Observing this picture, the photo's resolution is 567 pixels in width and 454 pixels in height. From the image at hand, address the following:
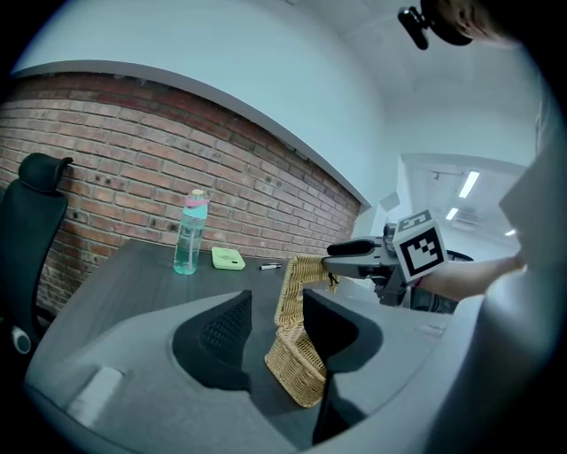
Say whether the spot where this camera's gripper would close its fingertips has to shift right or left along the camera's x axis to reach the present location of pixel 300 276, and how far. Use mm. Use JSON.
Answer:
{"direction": "right", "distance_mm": 22}

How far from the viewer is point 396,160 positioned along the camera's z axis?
42.57 inches

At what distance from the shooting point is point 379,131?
1149 millimetres

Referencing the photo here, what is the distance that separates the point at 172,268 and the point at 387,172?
1815 millimetres

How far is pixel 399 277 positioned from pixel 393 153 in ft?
5.489

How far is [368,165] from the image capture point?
3.512 ft

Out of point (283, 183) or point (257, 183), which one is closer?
point (257, 183)

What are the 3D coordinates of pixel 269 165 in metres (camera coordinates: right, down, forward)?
(-0.064, -0.323, 0.686)

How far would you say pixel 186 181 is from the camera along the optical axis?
48.6cm

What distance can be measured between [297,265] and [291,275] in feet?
0.057

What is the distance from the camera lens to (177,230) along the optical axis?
50.3cm

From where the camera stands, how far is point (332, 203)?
1056 millimetres

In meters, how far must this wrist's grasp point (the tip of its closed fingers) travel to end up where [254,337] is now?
0.246

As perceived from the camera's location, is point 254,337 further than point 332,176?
No

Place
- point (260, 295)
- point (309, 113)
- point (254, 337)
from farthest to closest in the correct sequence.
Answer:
1. point (309, 113)
2. point (260, 295)
3. point (254, 337)

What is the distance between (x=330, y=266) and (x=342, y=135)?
0.957 m

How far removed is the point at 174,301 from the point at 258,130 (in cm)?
77.4

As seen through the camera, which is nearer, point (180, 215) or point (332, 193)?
point (180, 215)

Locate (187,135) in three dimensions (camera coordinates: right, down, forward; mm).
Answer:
(-403, -384, 437)

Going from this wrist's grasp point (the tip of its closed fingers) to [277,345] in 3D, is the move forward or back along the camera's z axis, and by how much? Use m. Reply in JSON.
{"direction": "forward", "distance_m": 0.064}

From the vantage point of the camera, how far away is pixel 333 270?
0.216m

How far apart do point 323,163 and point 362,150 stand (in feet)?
1.805

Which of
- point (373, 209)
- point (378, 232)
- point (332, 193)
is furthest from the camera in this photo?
point (378, 232)

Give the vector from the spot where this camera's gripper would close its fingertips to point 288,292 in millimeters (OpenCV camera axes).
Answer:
(3, 51, 84)

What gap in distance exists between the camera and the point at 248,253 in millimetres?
725

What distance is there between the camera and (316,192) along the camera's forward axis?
92.5cm

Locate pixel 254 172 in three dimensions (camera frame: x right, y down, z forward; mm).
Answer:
(-137, -268, 649)
